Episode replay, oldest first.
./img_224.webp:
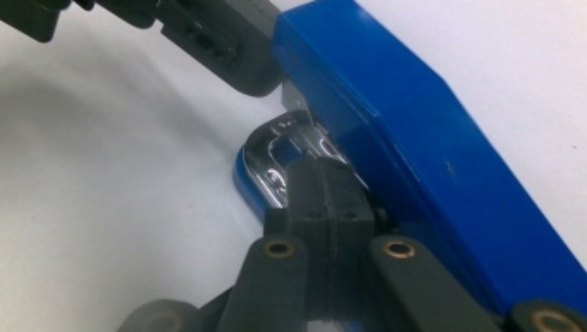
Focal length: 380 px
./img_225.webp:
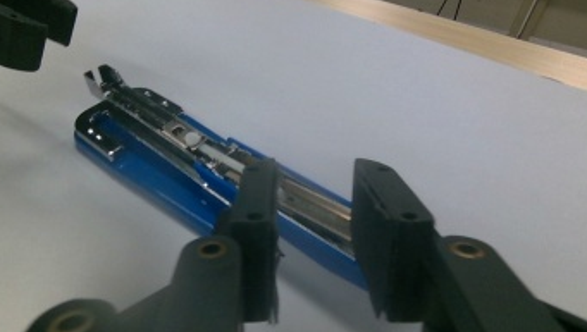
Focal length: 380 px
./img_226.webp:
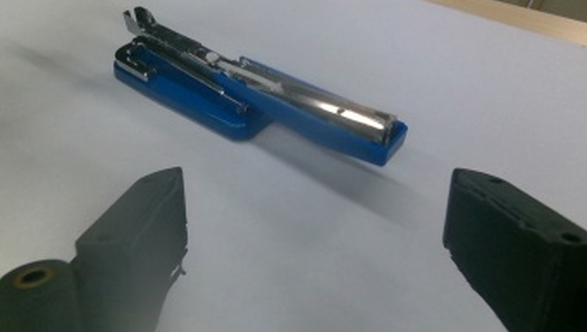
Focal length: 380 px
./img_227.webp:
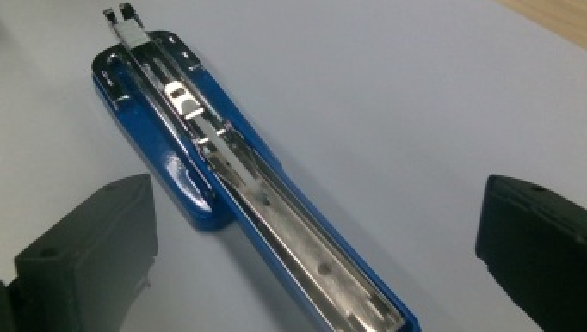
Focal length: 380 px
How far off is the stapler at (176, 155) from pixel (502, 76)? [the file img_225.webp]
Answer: Around 24.7 cm
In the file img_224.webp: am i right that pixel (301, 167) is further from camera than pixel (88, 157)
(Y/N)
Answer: N
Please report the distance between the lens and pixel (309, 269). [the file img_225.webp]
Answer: Around 17.1 cm
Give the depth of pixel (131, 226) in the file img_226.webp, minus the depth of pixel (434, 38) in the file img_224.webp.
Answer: -12.3 cm
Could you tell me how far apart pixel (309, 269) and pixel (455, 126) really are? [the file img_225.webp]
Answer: Around 14.2 cm
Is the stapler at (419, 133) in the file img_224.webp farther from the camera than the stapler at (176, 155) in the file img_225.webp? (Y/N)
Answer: N
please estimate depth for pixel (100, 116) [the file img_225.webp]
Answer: Around 21.2 cm
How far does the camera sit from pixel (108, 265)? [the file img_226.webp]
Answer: Around 6.5 cm
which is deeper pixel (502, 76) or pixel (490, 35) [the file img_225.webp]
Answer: Pixel (490, 35)
